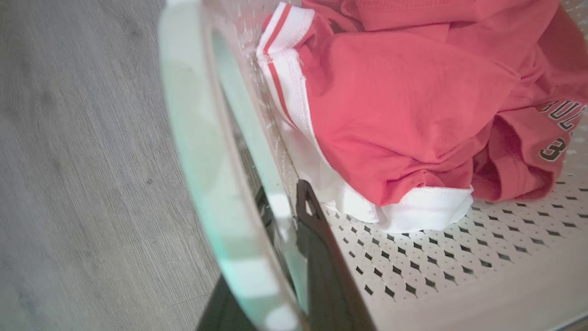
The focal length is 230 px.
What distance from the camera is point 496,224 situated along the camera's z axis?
0.167 metres

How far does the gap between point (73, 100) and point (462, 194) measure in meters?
0.566

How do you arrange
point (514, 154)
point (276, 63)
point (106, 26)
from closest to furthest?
point (276, 63) → point (514, 154) → point (106, 26)

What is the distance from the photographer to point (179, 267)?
40.6cm

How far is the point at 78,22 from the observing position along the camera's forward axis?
1.206 ft

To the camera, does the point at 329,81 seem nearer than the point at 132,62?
Yes

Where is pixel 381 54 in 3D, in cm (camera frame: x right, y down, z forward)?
(5.3, -6.3, 13.3)

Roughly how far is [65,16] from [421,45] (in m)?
0.561

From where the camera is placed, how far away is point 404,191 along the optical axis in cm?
15.3

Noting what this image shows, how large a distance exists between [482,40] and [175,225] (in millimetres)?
461

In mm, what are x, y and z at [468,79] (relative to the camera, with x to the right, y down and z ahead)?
(106, -48, 132)

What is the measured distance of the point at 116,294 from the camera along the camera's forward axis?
40.8 centimetres

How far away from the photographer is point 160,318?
16.43 inches

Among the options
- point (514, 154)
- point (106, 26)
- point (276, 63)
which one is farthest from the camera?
point (106, 26)

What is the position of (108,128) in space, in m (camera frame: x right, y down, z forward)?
(-0.319, -0.054, 0.380)

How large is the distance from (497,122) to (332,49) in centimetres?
14.7

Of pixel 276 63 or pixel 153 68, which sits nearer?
pixel 276 63

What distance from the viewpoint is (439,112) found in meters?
0.136

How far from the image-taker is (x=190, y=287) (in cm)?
41.1

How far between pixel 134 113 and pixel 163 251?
0.249 metres

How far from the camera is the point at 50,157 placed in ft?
1.247

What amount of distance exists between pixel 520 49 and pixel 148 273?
0.566 m

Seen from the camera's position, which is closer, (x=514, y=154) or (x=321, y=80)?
(x=321, y=80)
